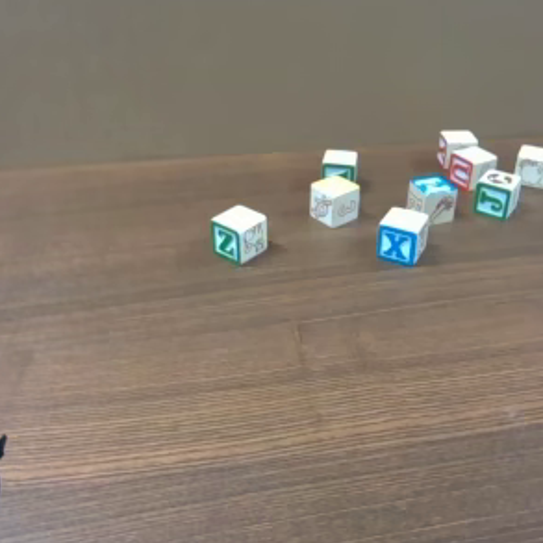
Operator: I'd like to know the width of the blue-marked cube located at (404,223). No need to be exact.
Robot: Approximately 4 cm
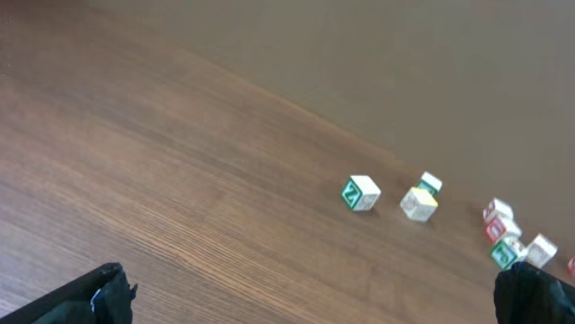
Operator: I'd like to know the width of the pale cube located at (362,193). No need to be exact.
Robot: Approximately 4 cm
